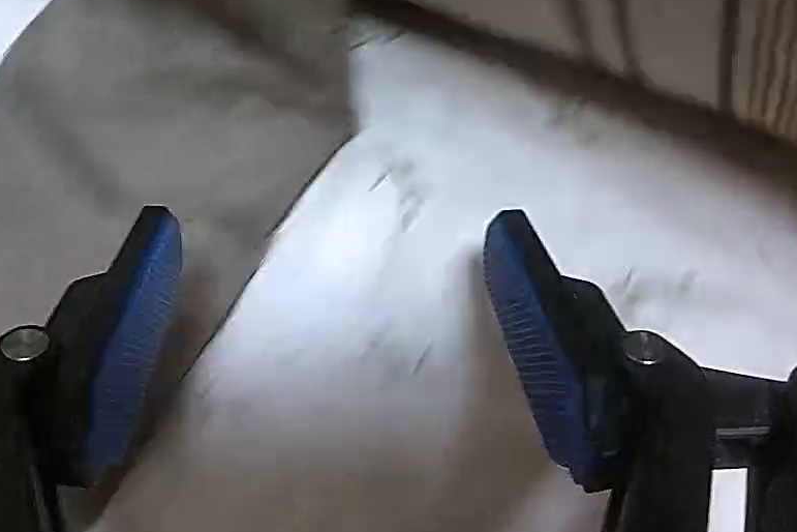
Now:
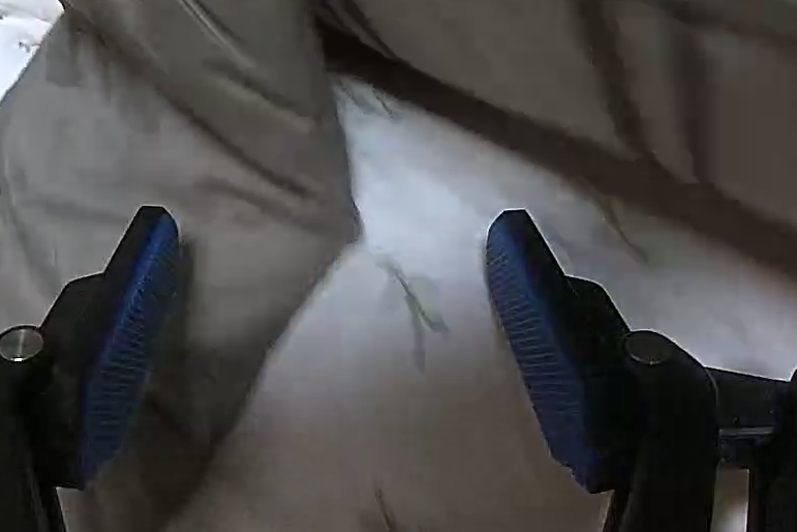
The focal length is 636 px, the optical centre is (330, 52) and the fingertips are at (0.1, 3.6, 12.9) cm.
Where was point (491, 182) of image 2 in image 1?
[472, 88]
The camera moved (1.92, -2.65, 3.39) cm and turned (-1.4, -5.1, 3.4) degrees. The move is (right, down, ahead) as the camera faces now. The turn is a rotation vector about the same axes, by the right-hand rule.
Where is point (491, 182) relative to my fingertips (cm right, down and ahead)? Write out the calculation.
In image 1: (472, 88)
Lens distortion: small
Corrected for the turn = (472, 88) rotated by (1.4, 5.1, -3.4) degrees = (534, 63)
Shift in y = 63 - 182 = -119 px
Pixels from centre = 63 - 52 = 11 px
Depth = (focal length * move down - pixels from centre * move ahead) / shift = (636 * (-2.65) - 11 * 3.39) / (-119) = (-1685.4 - 37.29) / (-119) = -1722.69 / (-119) = 14.5 cm
Right of the camera ≈ 3.8 cm
Down from the camera ≈ 3.1 cm
Offset = (right, down, depth) - fingertips = (3.8, 3.1, 14.5) - (0.1, 3.6, 12.9) = (3.7, -0.5, 1.6) cm
Between the fingers? no
